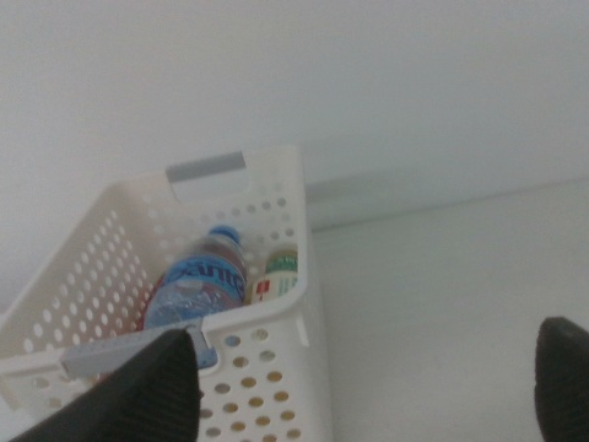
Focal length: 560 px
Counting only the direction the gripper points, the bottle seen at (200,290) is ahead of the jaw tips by 24.4 cm.
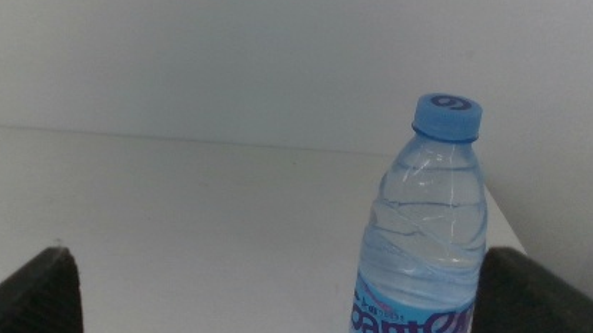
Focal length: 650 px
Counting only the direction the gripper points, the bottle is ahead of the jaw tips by 18.8 cm.
